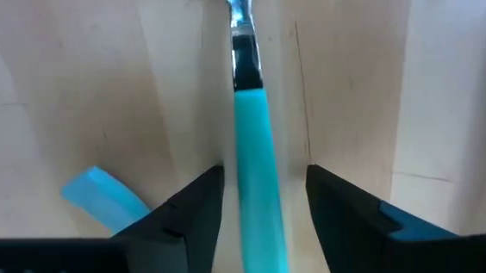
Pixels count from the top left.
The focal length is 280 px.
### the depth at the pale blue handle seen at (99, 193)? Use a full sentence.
The z-distance from the camera to the pale blue handle seen at (99, 193) is 9.2 cm.

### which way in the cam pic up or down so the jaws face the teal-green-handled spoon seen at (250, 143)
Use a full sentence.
To point straight at the teal-green-handled spoon seen at (250, 143), the robot's hand shifts in its camera picture up.

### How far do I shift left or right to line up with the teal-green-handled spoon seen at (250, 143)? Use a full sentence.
With respect to the gripper tips, the lateral displacement of the teal-green-handled spoon seen at (250, 143) is 0.9 cm to the left.

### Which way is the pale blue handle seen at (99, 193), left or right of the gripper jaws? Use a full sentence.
With respect to the fingers, the pale blue handle seen at (99, 193) is located on the left.

